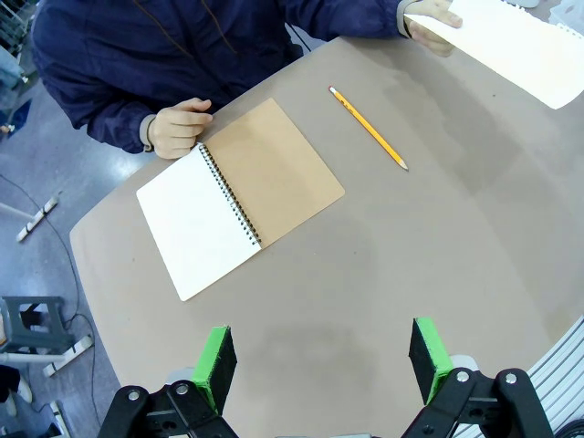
- estimated depth of the open notebook at column 239, row 193: 47.4 cm
- sensor-to-point column 380, row 362 distance: 37.6 cm
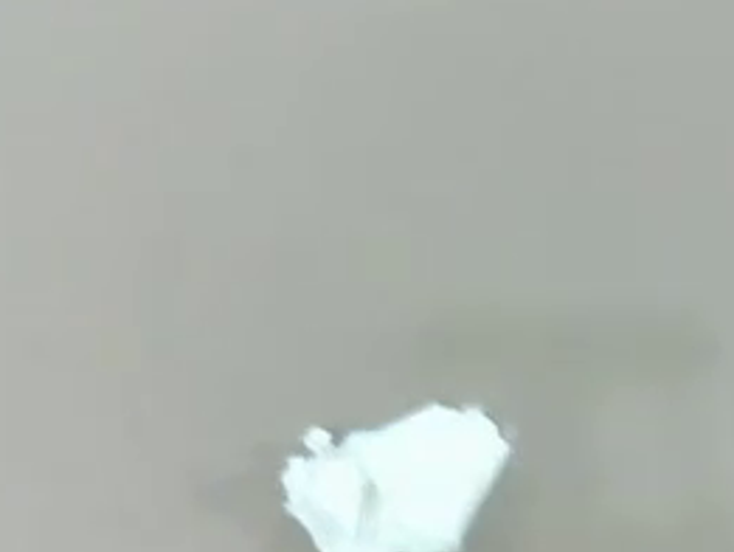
- estimated depth of the wad at column 395, row 494: 26.8 cm
- sensor-to-point column 189, row 257 distance: 29.4 cm
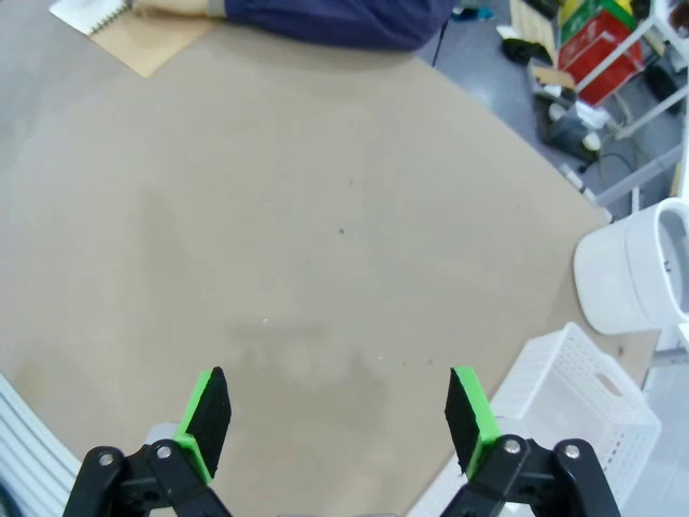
- estimated depth of the notebook at column 120, row 27: 38.1 cm
- sensor-to-point column 345, row 123 distance: 40.3 cm
